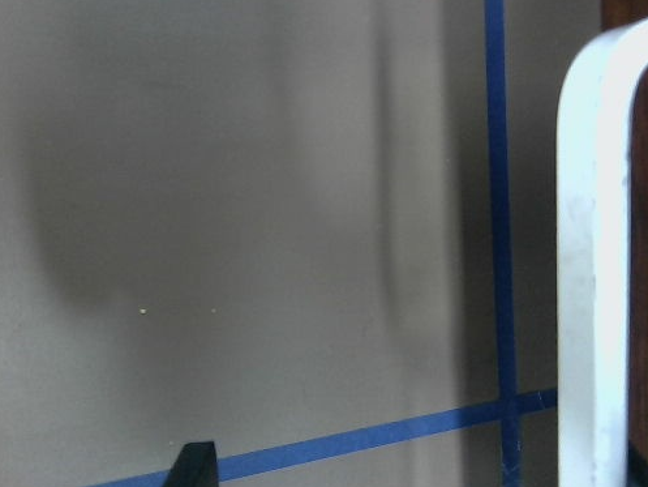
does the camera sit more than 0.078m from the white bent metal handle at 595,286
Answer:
yep
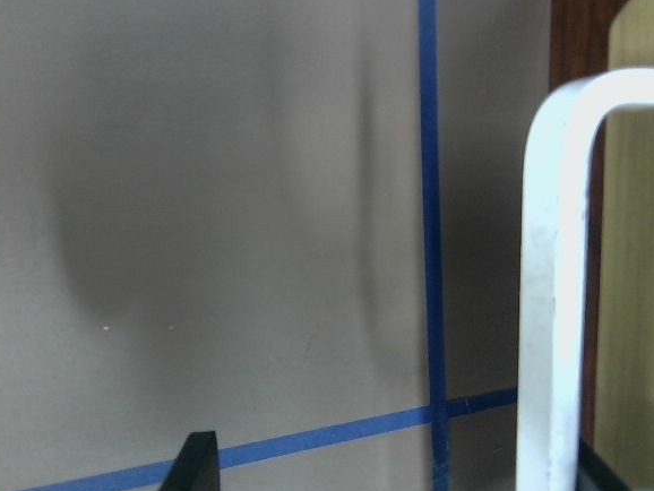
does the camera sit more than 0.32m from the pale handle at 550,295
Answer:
nope
